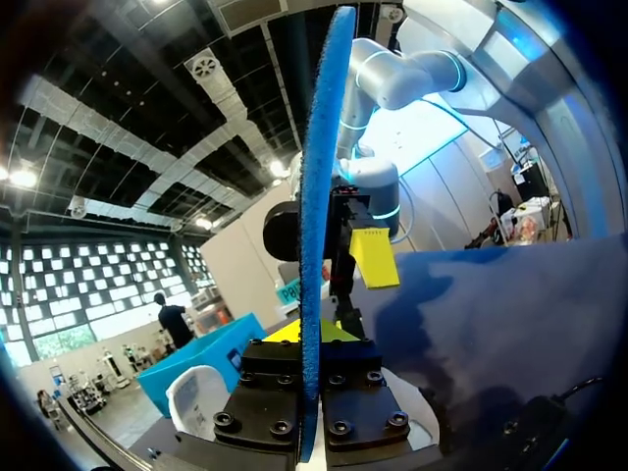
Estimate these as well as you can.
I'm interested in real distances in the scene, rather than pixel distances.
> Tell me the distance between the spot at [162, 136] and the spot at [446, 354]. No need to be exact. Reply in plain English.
It's about 6.4 m.
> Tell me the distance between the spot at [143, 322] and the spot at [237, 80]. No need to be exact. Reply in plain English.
It's about 7.8 m.
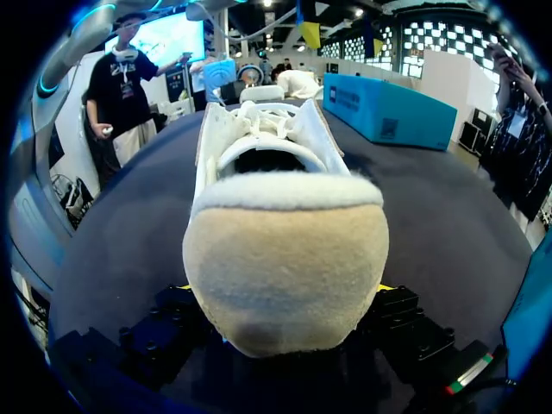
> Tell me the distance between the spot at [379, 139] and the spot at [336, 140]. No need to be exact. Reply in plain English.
It's about 0.1 m.
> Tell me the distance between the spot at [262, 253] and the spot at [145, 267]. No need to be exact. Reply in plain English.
It's about 0.2 m.
